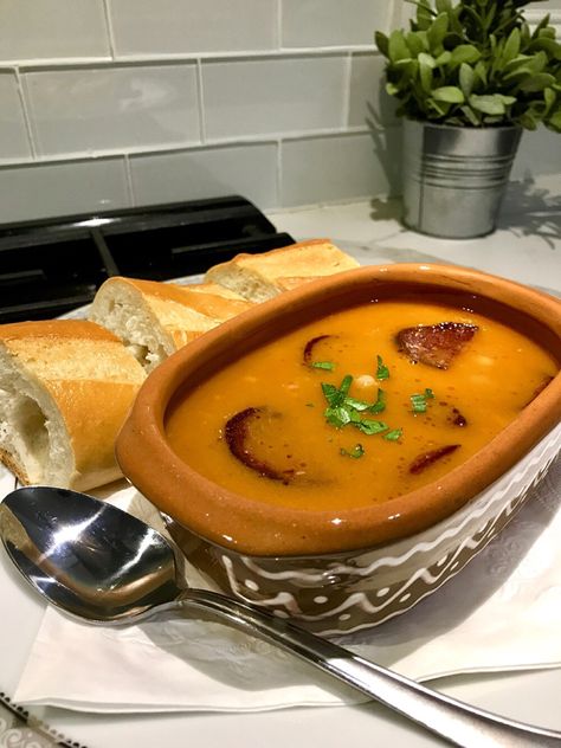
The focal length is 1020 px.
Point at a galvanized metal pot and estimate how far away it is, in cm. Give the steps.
Position in the image: (456, 176)
Opposite edges: (421, 232), (488, 127)
Span in the image = √((488 − 421)² + (232 − 127)²) = 125 px
Actual span ≈ 10.5 cm
Depth = focal length × actual span ÷ span in the image = 1020 × 10.5 ÷ 125 = 85.7 cm
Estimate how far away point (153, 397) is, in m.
0.497
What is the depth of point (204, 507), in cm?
45.0
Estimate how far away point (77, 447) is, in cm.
54.7
